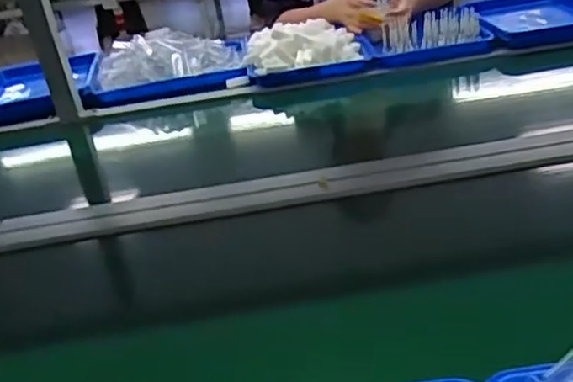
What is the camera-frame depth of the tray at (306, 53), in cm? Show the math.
Edges: (246, 66), (369, 49)
Real span parallel to the image plane: about 25.8 cm
Apparent span = sqrt((369 - 246)^2 + (66 - 49)^2) = 124 px
Focal length: about 660 px
Distance = focal length * real span / apparent span = 660 * 25.8 / 124 = 137.3 cm
